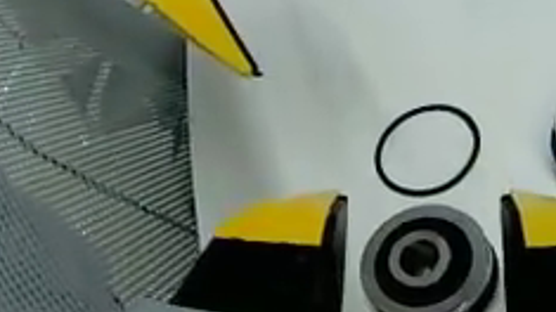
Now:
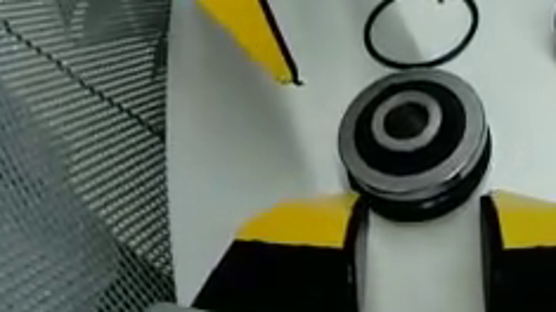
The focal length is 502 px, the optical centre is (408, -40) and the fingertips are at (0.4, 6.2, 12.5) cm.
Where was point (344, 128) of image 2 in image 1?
[365, 260]
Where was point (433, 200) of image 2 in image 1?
out of view
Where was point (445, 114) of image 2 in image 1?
[454, 250]
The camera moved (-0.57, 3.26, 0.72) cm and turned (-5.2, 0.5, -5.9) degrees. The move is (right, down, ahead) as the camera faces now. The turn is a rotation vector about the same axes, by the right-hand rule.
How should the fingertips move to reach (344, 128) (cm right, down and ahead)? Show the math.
In image 1: (365, 260)
Lens distortion: too large to triangulate
Depth ≈ 13.6 cm
Right of the camera ≈ -1.8 cm
Down from the camera ≈ 4.8 cm
From the fingertips = (right, down, depth) - fingertips = (-1.8, 4.8, 13.6) - (0.4, 6.2, 12.5) = (-2.2, -1.4, 1.1) cm
Would closing now pinch that exact spot? maybe
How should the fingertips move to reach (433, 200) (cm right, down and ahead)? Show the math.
In image 1: out of view, so can't triangulate
Depth ≈ 11.8 cm
Right of the camera ≈ 0.6 cm
Down from the camera ≈ 6.1 cm
From the fingertips = (right, down, depth) - fingertips = (0.6, 6.1, 11.8) - (0.4, 6.2, 12.5) = (0.2, -0.1, -0.7) cm
Would closing now pinch that exact spot? yes
